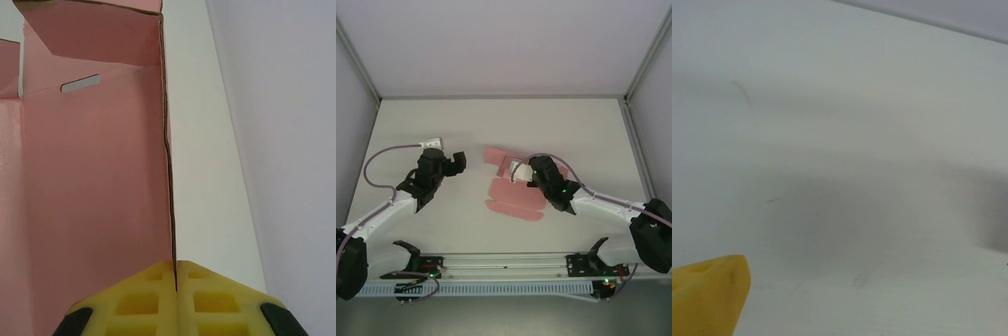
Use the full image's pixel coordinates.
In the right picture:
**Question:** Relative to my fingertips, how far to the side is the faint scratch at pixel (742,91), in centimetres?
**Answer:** Around 15 cm to the left.

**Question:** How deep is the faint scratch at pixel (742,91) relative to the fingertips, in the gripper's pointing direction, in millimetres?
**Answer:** 221 mm more.

